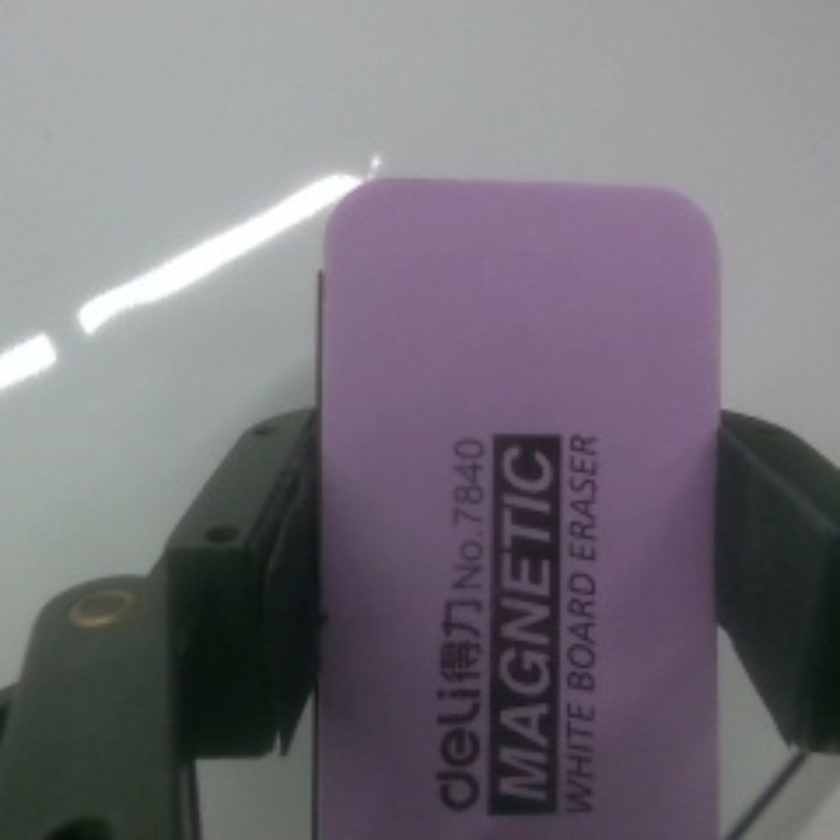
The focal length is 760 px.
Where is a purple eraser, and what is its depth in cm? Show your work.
Location: (523, 341)
Edge pixels: (325, 508), (713, 512)
Size in pixels = sqrt((713 - 325)^2 + (512 - 508)^2) = 388 px
Actual size: about 4.3 cm
Distance = focal length * actual size / size in pixels = 760 * 4.3 / 388 = 8.4 cm
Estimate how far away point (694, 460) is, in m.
0.083
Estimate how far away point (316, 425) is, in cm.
9.1
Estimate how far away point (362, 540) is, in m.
0.083
